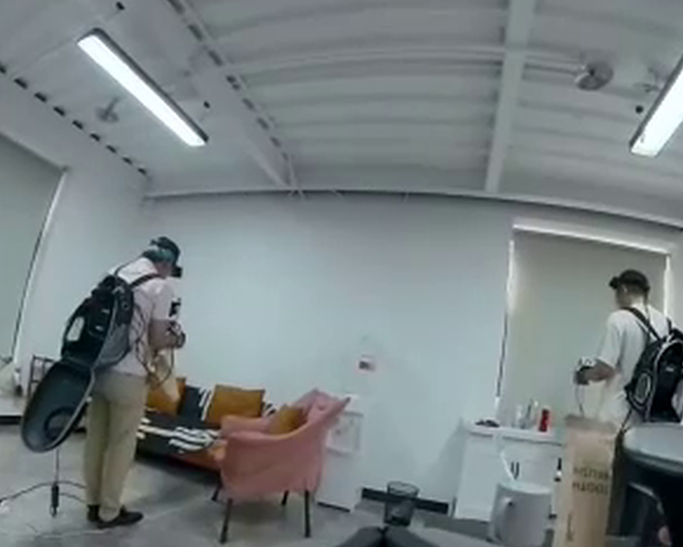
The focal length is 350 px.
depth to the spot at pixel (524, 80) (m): 2.01
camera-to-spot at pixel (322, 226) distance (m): 3.46
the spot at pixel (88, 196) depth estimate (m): 3.44
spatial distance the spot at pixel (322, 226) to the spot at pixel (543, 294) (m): 2.12
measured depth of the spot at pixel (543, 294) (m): 2.80
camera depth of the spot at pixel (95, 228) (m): 3.55
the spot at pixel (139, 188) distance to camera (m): 4.06
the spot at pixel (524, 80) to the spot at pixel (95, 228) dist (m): 4.11
